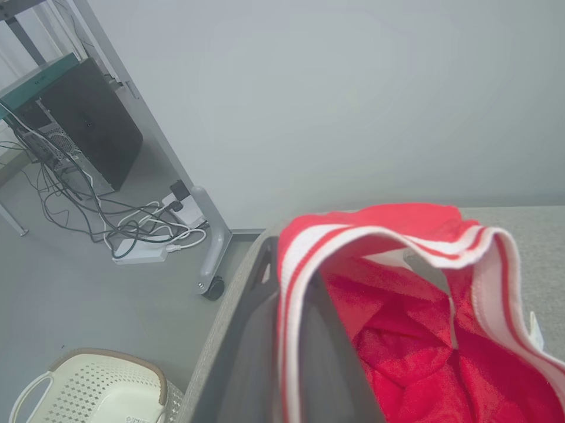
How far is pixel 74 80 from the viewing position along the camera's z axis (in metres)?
1.166

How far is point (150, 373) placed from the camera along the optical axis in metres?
0.504

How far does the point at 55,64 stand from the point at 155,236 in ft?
2.598

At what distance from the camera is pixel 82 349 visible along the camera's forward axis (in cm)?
55.1

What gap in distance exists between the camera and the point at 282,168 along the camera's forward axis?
1.979 feet

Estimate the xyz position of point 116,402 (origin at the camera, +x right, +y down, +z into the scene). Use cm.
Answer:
(-35.1, 40.6, 59.0)

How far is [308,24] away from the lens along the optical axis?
41.8 cm

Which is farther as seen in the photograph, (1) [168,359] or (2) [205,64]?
(1) [168,359]

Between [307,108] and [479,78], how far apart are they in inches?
10.26

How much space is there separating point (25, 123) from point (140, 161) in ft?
1.480

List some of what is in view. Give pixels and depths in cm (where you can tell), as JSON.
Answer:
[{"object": "castor", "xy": [214, 289], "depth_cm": 71.7}, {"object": "garment", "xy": [412, 341]}, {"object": "dark computer tower", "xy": [89, 123], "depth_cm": 118.4}, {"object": "cream basket", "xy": [89, 382], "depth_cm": 57.5}]

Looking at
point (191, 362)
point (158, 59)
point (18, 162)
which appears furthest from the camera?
point (18, 162)

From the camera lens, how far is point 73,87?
1.153 m

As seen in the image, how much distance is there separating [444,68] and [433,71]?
0.57 inches

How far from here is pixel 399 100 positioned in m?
0.461

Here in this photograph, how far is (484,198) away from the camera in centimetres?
54.1

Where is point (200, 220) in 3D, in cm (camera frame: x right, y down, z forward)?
(-25.9, 2.7, 93.1)

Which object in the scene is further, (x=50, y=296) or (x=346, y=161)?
(x=50, y=296)
